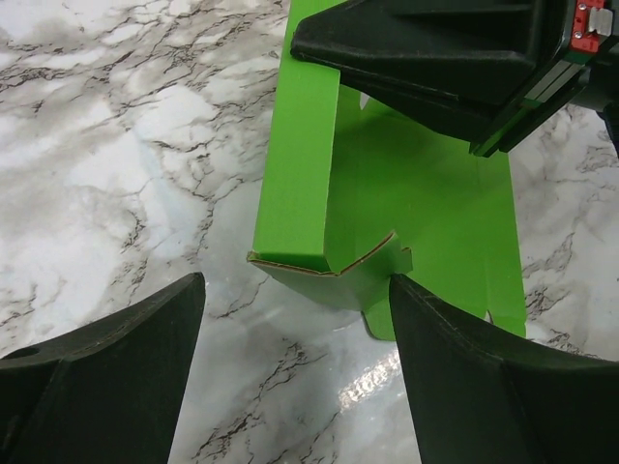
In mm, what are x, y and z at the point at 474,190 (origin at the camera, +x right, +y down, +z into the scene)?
(102, -29, 236)

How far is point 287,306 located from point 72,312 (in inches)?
3.84

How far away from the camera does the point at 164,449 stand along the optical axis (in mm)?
110

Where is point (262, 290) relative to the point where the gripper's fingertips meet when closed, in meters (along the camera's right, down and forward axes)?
(-0.018, 0.008, 0.041)

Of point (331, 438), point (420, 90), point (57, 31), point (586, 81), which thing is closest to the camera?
point (586, 81)

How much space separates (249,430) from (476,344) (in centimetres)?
12.8

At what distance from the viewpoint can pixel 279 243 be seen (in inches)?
4.54

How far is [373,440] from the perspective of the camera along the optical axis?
0.593ft

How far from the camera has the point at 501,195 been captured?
240 millimetres

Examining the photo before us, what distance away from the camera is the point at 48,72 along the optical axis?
7.79 inches

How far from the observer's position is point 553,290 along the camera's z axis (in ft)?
0.76

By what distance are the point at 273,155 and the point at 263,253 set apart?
0.03 metres

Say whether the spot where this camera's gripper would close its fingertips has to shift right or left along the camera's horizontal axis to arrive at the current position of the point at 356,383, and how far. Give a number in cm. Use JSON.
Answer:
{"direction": "right", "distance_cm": 2.8}

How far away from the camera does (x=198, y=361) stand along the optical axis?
0.17 meters

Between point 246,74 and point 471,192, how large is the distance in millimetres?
156

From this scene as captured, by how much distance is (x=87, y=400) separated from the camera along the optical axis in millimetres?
73

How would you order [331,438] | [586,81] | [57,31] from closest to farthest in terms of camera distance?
[586,81], [331,438], [57,31]

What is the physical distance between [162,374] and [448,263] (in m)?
0.17

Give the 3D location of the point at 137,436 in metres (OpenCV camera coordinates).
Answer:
(-0.043, 0.050, 0.093)

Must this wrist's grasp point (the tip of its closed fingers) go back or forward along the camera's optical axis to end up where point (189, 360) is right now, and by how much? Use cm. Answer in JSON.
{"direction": "back", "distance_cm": 1.8}

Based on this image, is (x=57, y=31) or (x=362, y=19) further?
(x=57, y=31)

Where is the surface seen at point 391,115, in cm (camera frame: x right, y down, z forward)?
(5.0, -7.7, 24.0)

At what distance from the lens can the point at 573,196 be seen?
0.845 ft

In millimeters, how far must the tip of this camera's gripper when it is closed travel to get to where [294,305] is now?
45

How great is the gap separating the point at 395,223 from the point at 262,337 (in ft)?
0.32

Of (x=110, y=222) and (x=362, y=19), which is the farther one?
(x=110, y=222)

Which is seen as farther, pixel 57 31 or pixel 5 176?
pixel 57 31
